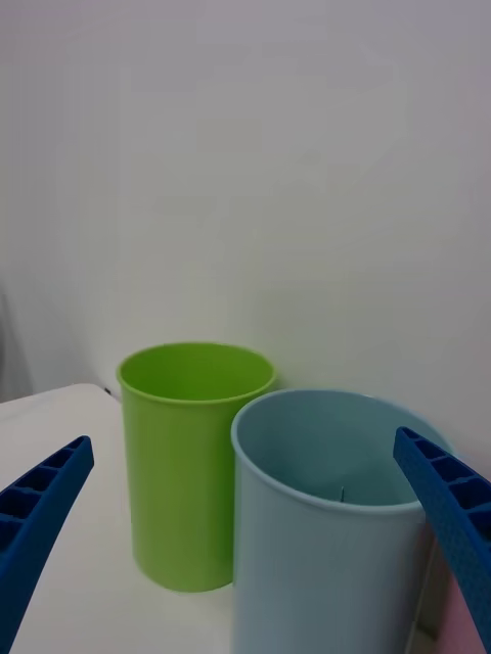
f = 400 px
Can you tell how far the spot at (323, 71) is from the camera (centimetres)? About 35.8 centimetres.
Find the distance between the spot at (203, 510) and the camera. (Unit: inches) About 15.0 inches.
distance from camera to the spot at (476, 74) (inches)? About 10.9 inches.
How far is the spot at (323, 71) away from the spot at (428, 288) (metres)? About 0.217 metres.
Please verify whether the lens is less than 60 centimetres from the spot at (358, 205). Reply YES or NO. YES.
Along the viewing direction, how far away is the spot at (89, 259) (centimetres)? About 80.2 centimetres.
